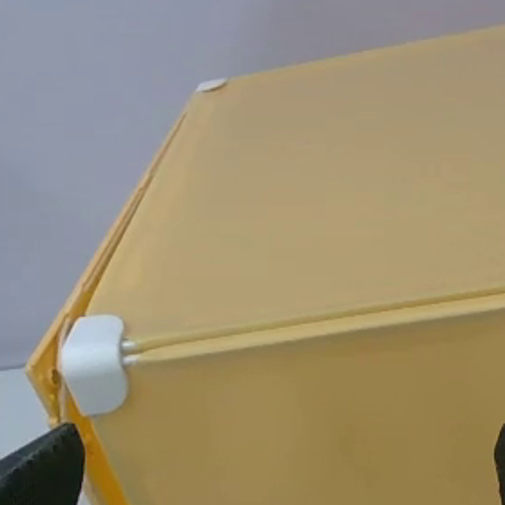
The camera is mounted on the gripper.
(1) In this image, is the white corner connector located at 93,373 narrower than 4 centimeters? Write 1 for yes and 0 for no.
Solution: 1
